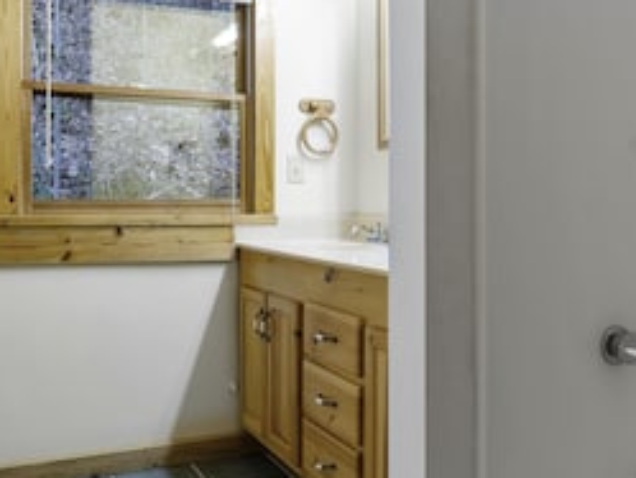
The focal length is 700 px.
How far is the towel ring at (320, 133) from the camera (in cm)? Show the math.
Edges: (317, 98), (317, 160)
Physical span ≈ 25.8 cm
Apparent span = 160 - 98 = 62 px
Depth = focal length × physical span / apparent span = 700 × 25.8 / 62 = 291.3 cm
